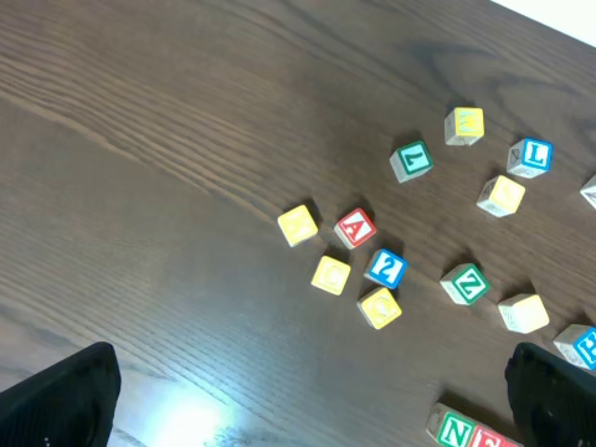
tcp to the yellow-faced cube seen at [376, 304] along the approach axis, how far
[a] 15.4 inches
[b] 9.5 inches
=> [b] 9.5 inches
20 inches forward along the gripper axis — would that still leave it short of the green-edged cube seen at [410, 160]?
[a] Yes
[b] No
=> [b] No
The yellow-faced cube seen at [376, 304]: left or right of the hand?
[a] right
[b] left
=> [a] right
